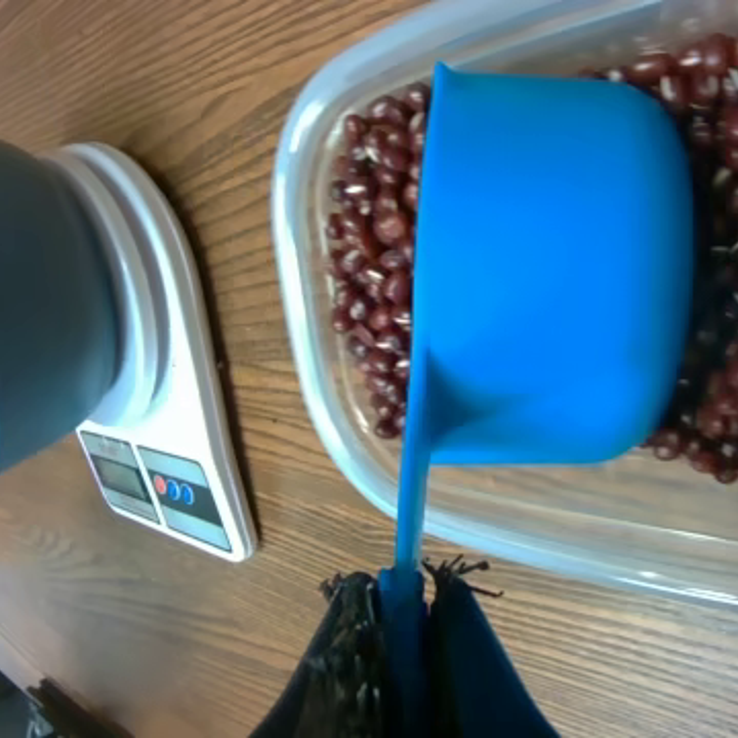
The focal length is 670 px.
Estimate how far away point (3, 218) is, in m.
0.257
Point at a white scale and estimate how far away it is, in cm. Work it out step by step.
Position in the image: (154, 437)
Opposite edges: (92, 144), (179, 539)
Span in pixels = √((179 - 92)² + (539 - 144)²) = 404 px
Physical span ≈ 21.7 cm
Distance from the camera = focal length × physical span / span in pixels = 670 × 21.7 / 404 = 36.0 cm
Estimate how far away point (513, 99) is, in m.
0.122
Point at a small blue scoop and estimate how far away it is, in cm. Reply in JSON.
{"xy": [556, 222], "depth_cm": 11.5}
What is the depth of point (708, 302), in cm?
14.1
